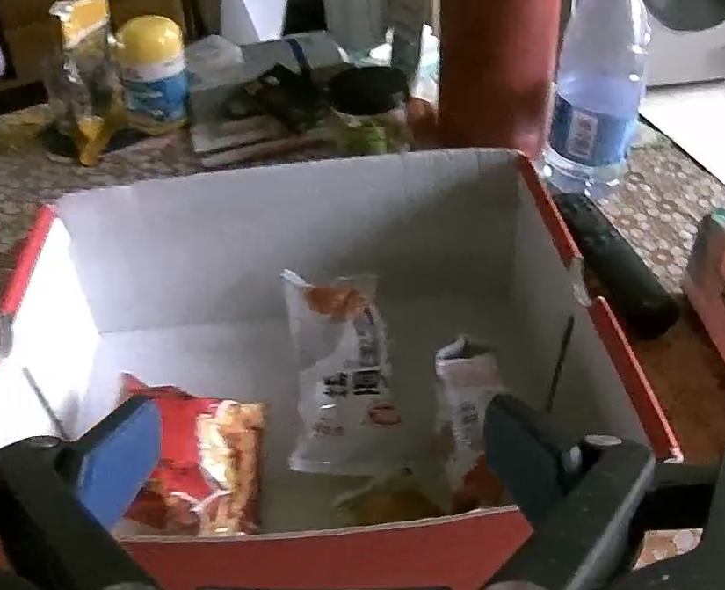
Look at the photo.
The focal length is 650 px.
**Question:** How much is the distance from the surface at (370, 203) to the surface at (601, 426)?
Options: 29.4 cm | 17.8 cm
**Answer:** 17.8 cm

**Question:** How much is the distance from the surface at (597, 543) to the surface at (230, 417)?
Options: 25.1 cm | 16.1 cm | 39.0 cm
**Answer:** 25.1 cm

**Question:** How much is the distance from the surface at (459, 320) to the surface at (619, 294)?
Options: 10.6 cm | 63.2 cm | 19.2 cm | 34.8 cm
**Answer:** 10.6 cm

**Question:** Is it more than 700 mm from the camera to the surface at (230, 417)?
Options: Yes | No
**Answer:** No

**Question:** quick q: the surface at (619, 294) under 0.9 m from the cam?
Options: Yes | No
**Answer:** Yes

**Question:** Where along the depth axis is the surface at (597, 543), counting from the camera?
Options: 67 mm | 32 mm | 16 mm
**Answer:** 67 mm

